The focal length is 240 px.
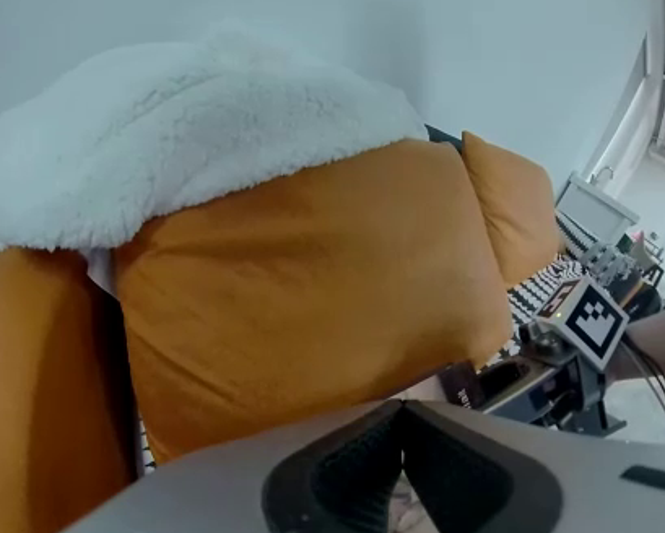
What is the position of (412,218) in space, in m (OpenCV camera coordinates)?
(0.085, -0.054, 0.255)

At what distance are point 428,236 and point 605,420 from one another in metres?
0.281

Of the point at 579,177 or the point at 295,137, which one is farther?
the point at 579,177

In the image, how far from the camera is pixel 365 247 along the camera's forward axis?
0.225 metres

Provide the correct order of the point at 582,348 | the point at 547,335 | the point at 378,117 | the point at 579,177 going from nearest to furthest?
the point at 582,348
the point at 547,335
the point at 378,117
the point at 579,177

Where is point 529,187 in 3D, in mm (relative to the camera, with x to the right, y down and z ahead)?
(527, -233, 525)

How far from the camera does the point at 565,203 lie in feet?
3.590

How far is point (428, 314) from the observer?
0.784 feet

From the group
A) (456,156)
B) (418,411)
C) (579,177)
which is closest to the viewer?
(418,411)

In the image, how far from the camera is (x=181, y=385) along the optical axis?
0.165m

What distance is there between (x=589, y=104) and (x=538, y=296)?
1.158 meters

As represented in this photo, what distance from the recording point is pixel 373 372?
8.22 inches

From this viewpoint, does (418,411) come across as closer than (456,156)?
Yes

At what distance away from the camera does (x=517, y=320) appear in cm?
41.4

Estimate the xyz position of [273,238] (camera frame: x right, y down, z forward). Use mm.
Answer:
(-47, -23, 200)

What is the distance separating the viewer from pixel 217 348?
0.175 m

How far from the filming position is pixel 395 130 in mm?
279

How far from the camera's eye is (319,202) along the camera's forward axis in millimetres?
216

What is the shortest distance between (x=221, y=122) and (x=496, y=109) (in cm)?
74.9

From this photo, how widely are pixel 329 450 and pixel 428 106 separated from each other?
2.063 feet

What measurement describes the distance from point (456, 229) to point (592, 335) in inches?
7.94

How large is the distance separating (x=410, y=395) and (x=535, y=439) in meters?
0.155

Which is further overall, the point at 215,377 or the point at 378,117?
the point at 378,117
